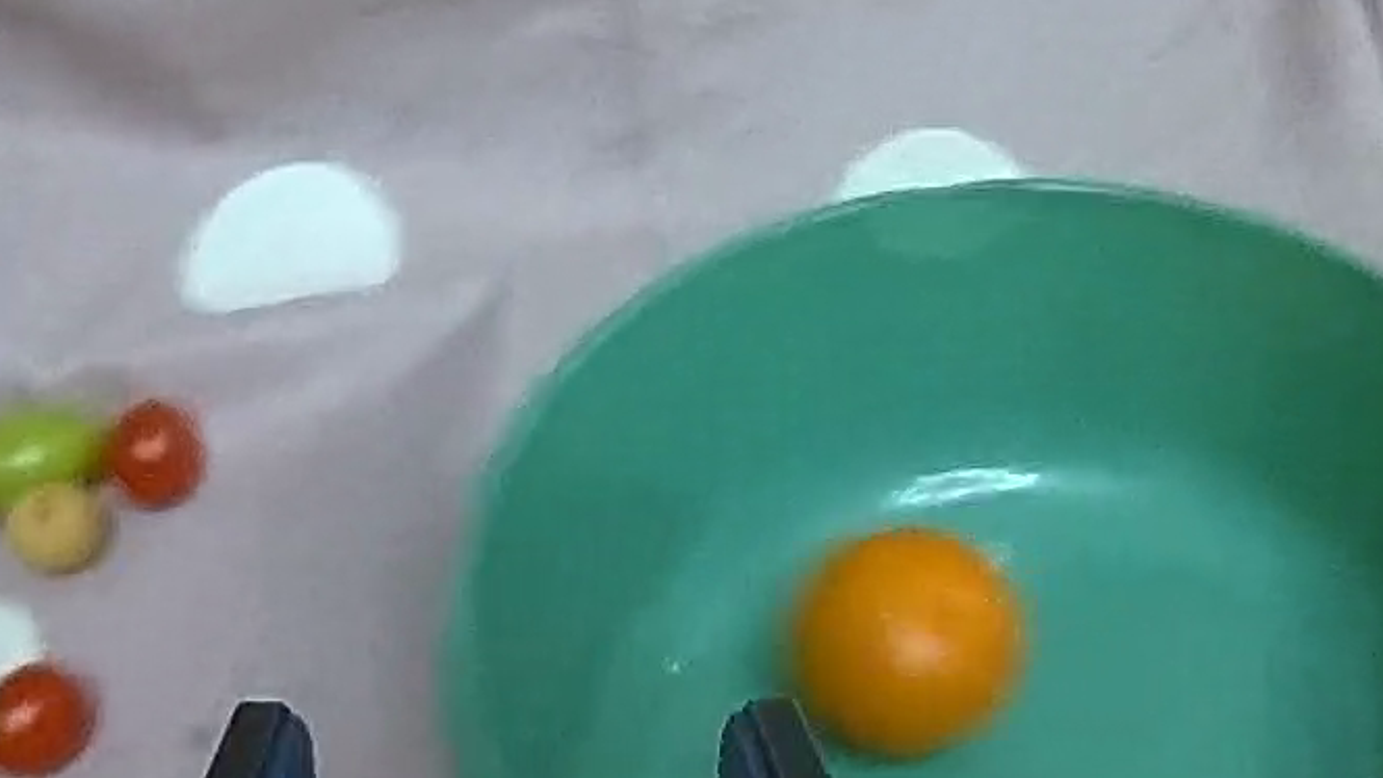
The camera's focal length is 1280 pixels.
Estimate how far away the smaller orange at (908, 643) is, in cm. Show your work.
True size ~ 4.6 cm
Opposite edges: (908, 527), (908, 758)
Size in pixels = 758 - 527 = 231 px
Depth = focal length * true size / size in pixels = 1280 * 4.6 / 231 = 25.5 cm
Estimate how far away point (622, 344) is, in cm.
24.6
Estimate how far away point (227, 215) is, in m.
0.406
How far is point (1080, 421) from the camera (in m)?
0.273
